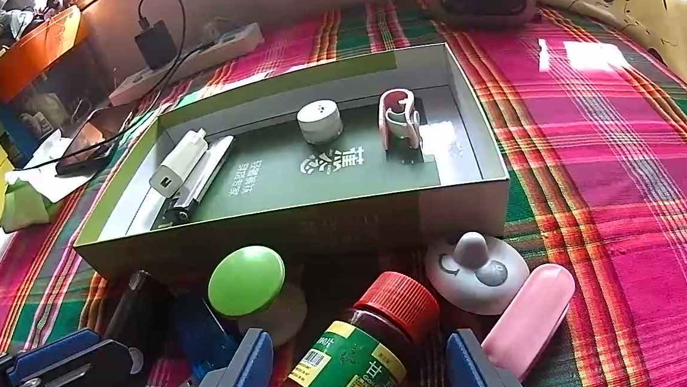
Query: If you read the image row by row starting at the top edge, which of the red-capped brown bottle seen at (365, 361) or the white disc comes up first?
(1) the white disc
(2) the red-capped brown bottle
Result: 1
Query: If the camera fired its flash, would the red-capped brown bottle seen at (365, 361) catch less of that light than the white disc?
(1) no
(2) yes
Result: 1
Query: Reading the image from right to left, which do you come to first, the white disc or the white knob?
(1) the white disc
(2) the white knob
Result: 2
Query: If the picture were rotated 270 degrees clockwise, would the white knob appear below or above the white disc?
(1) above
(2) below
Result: 1
